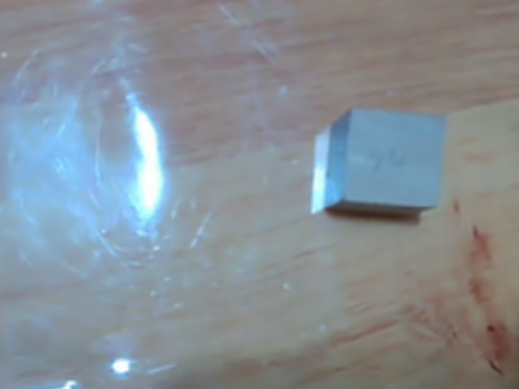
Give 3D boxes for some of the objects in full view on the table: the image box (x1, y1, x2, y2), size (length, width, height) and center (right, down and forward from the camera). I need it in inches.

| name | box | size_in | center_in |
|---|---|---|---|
| gray metal block | [313, 109, 445, 215] | [1.4, 1.2, 1.2] | [1.5, -0.3, 13.2] |

